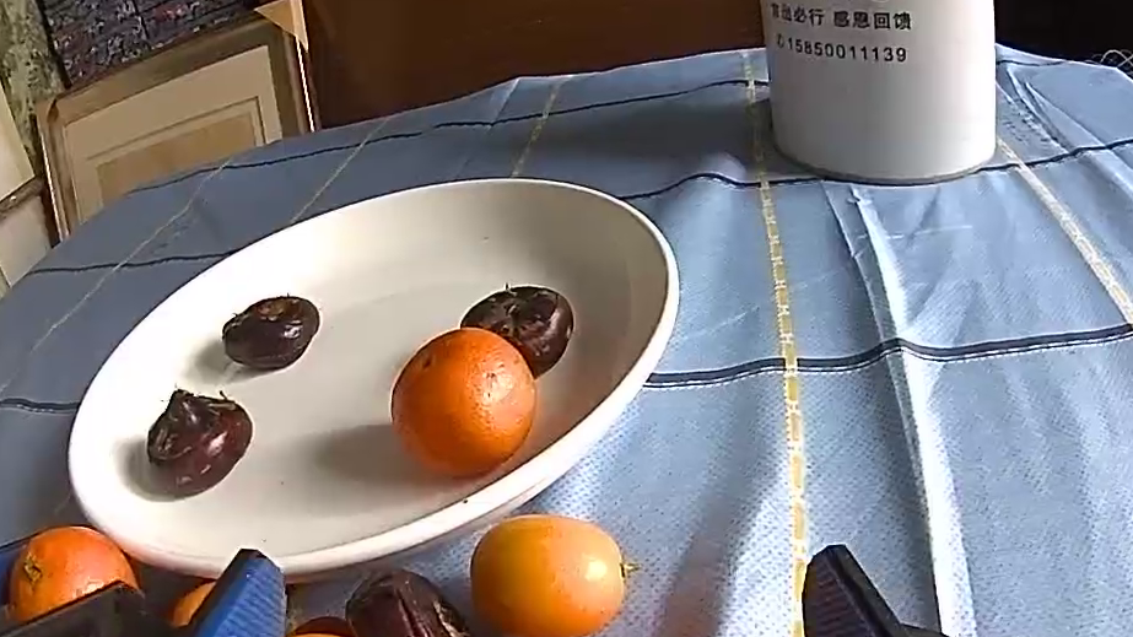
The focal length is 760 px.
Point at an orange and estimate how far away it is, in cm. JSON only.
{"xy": [463, 397], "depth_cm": 22.5}
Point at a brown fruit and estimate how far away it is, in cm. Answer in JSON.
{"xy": [402, 619], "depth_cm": 16.9}
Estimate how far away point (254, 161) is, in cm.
64.4
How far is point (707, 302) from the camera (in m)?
0.315
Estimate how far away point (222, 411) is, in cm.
27.0
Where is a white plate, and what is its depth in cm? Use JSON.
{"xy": [327, 491], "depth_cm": 25.4}
